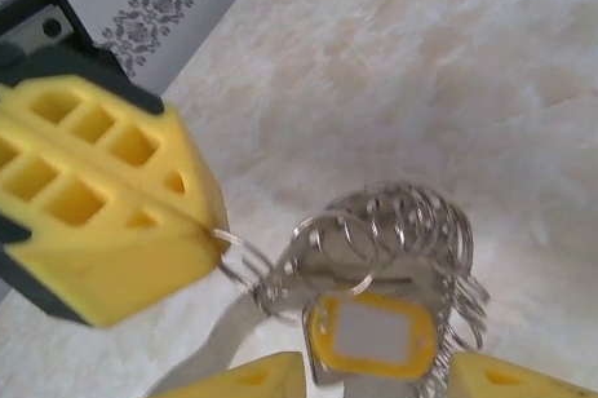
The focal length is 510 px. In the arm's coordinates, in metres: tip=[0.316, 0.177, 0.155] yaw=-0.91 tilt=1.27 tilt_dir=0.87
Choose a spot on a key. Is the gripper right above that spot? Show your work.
Key: at (372, 336)
Spot straight below the gripper: below the image
Error right in the image ≈ -0.017 m
Error up in the image ≈ 0.024 m
Image right, in the arm's axes = (cos(yaw), sin(yaw)) = (cos(-0.91), sin(-0.91)) = (0.614, -0.790)
Image up, in the arm's axes = (-sin(yaw), cos(yaw)) = (0.790, 0.614)
Move = error right * image right + error up * image up = -0.017 * (0.614, -0.790) + 0.024 * (0.790, 0.614) = (0.009, 0.028) m
Target = tip + move = (0.316, 0.177) + (0.009, 0.028) = (0.325, 0.205) m
Length of the move = sqrt(0.009^2 + 0.028^2) = 0.029 m
Lined up (within 0.02 m)? 0.029 >= 0.02, so no
